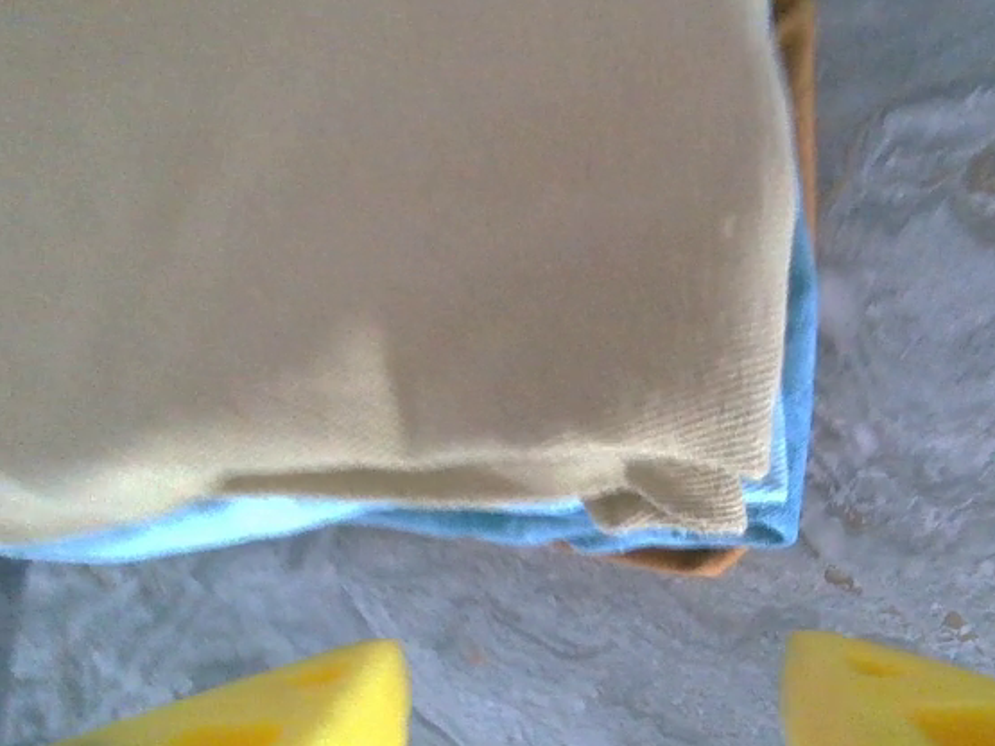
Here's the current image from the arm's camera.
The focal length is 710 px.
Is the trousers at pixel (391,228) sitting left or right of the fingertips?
Left.

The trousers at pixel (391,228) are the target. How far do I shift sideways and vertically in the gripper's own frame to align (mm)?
43 mm left and 42 mm up.

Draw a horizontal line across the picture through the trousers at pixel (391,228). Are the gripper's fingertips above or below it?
Below.

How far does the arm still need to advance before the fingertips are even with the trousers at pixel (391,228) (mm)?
Around 85 mm.

